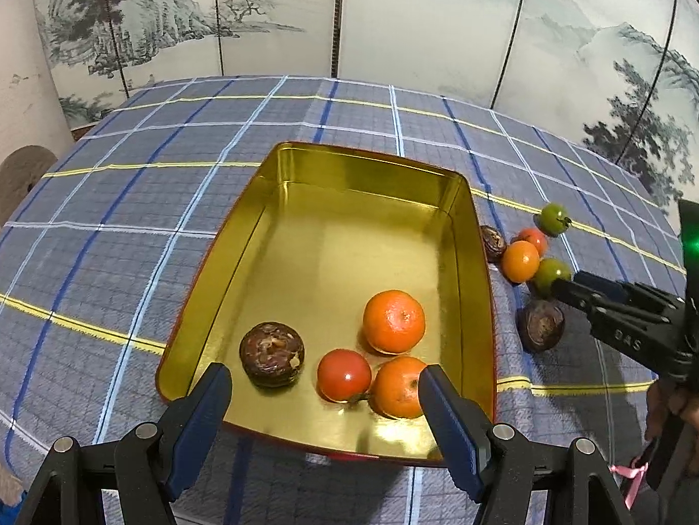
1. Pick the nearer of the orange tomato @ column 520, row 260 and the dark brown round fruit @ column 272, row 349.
The dark brown round fruit, it seems.
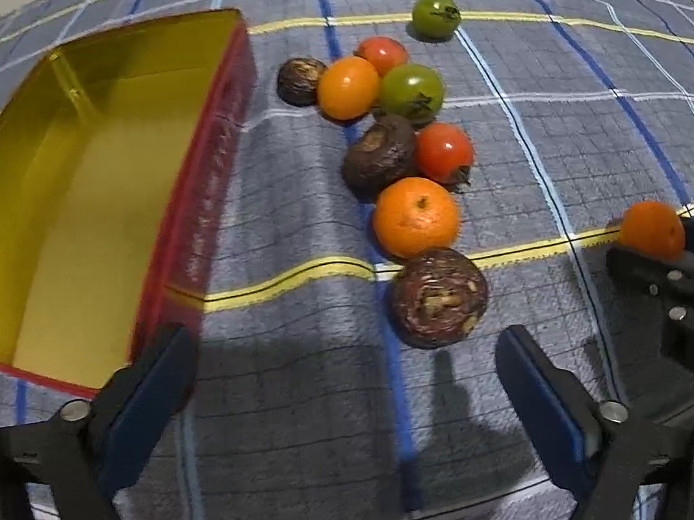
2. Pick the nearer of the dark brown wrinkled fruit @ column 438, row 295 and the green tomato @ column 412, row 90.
The dark brown wrinkled fruit, it seems.
